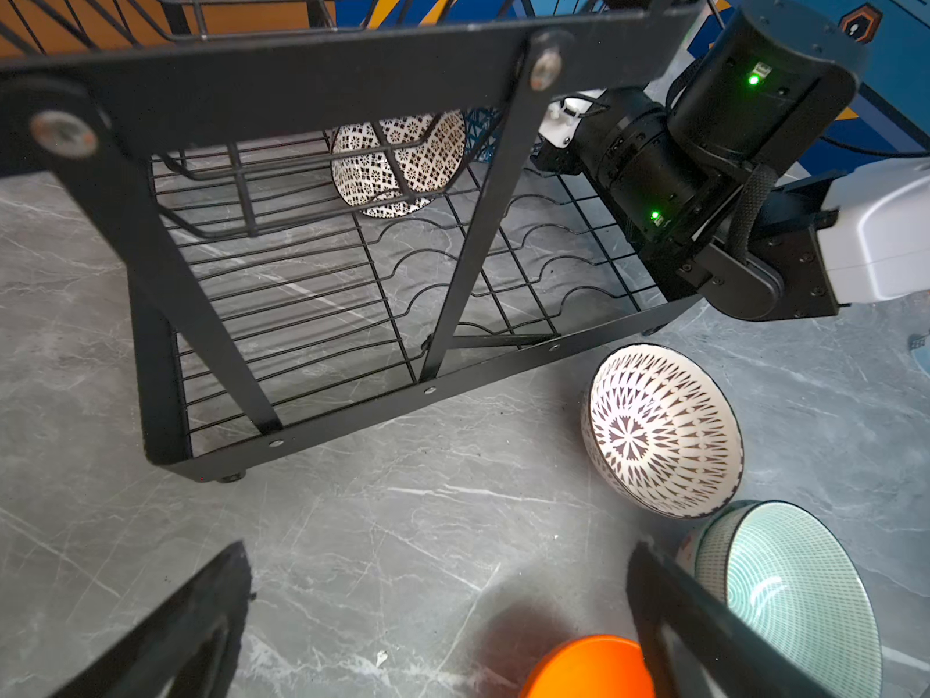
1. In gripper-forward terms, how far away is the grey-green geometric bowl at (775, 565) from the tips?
That'd be 4.4 in.
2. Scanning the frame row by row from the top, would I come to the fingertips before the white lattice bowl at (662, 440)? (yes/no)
No.
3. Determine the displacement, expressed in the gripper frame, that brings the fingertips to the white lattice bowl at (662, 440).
In the end effector's own frame, reaching the white lattice bowl at (662, 440) takes a move of 7.1 in to the right, 4.7 in down and 7.2 in forward.
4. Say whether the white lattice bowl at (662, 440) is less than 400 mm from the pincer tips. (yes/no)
yes
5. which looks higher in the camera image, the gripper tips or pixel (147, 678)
In the camera image, the gripper tips appear higher than pixel (147, 678).
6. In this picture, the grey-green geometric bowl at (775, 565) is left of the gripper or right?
It's right for the grey-green geometric bowl at (775, 565).
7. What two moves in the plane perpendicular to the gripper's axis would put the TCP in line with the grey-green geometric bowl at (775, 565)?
Move 9.2 in to the right and 6.4 in down.
